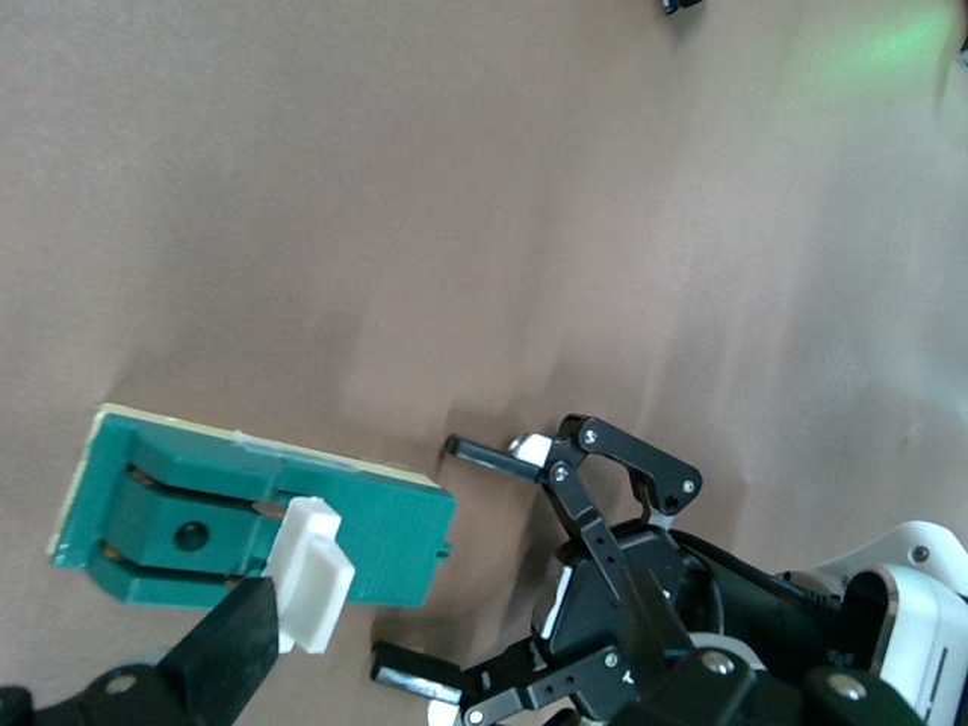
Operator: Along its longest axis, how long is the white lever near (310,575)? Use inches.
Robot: 1.5in
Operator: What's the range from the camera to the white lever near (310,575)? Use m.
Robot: 0.143m
